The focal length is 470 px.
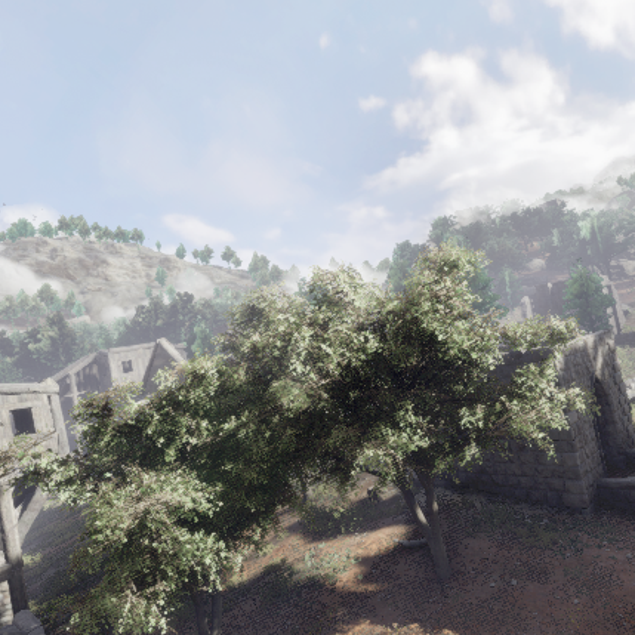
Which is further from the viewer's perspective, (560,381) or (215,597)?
(560,381)

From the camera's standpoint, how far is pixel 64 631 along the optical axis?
1711cm

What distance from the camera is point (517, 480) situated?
616 inches

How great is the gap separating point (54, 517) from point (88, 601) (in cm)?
2810

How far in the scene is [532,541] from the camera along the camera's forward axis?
41.0 feet

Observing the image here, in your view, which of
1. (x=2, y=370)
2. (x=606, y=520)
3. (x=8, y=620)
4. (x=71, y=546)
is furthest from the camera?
(x=2, y=370)

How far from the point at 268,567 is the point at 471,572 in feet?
24.3

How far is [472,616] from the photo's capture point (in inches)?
403

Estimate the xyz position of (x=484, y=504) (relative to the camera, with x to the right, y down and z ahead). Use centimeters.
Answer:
(567, 628, 1549)

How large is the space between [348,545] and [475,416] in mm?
7633

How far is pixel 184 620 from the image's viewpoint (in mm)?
15287

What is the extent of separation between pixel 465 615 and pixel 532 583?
6.20 ft

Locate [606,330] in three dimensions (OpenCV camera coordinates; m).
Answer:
(11.52, 0.56, 18.03)

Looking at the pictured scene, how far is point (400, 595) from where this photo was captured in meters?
12.0

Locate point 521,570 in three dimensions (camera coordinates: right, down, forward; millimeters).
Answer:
(5112, 6305, 11399)

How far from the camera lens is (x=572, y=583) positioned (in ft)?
34.6

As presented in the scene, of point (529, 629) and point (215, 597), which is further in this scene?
point (215, 597)

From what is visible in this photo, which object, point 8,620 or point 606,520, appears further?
point 8,620

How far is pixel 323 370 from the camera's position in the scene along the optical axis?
10.2m

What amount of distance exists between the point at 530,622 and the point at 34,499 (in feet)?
55.7

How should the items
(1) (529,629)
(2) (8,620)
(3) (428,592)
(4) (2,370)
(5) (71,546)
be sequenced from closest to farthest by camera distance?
(1) (529,629)
(3) (428,592)
(2) (8,620)
(5) (71,546)
(4) (2,370)

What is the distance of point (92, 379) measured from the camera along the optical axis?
133 ft

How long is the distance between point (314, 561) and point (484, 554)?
5412 millimetres
